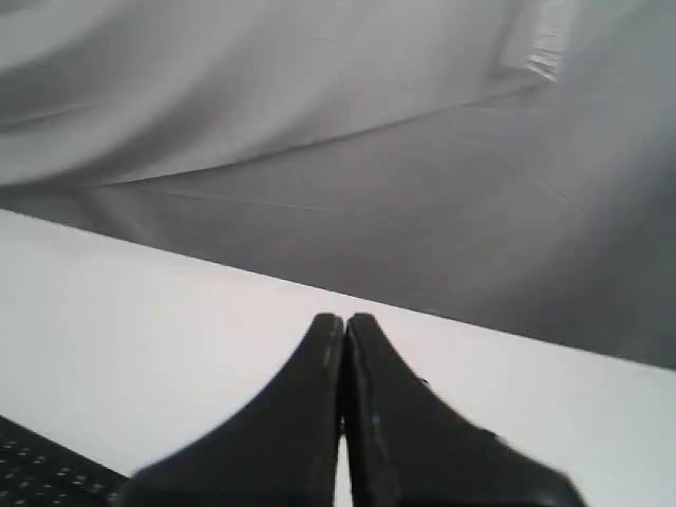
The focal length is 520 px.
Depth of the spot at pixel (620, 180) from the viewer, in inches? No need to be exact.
36 inches
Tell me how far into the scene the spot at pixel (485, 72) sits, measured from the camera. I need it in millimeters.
878 millimeters
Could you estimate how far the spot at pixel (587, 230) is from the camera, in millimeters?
984 millimeters
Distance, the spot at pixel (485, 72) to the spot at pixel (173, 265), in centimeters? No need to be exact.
59 centimeters
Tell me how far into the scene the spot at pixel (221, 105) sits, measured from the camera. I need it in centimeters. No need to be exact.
102 centimeters
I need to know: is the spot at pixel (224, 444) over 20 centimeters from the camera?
no
